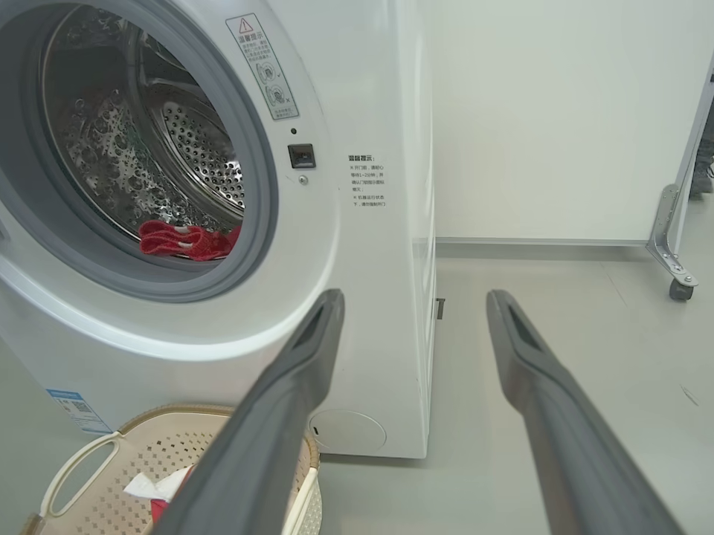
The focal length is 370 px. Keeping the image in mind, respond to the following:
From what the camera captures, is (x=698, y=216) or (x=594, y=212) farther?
(x=698, y=216)

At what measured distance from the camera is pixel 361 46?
240 mm

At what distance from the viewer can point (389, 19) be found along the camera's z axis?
228 millimetres

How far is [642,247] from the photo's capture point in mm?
909

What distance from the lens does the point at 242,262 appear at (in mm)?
374

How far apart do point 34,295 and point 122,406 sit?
0.184 meters

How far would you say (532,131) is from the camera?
74.2 centimetres

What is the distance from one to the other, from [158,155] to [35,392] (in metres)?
0.520

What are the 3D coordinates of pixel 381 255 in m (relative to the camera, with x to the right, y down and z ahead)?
(0.021, -0.010, 0.323)

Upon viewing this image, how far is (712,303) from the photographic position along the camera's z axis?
696 millimetres

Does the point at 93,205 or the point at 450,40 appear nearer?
the point at 93,205

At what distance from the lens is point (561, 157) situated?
29.76 inches

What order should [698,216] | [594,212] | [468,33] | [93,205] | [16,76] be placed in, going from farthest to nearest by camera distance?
[698,216] → [594,212] → [468,33] → [93,205] → [16,76]

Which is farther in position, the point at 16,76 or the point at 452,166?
the point at 452,166

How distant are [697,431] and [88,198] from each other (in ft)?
2.912

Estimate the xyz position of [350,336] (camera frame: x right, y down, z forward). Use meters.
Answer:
(-0.006, 0.071, 0.382)

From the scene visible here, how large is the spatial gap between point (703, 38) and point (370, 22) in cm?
75.6

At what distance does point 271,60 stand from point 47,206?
31.5 cm

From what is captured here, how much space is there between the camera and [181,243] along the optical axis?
18.39 inches

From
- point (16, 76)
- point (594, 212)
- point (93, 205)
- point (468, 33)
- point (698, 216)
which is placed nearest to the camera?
point (16, 76)

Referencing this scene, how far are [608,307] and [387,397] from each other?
59.5cm

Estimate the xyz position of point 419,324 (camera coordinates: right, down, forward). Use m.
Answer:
(0.066, 0.060, 0.385)

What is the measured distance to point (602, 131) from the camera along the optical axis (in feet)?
2.320
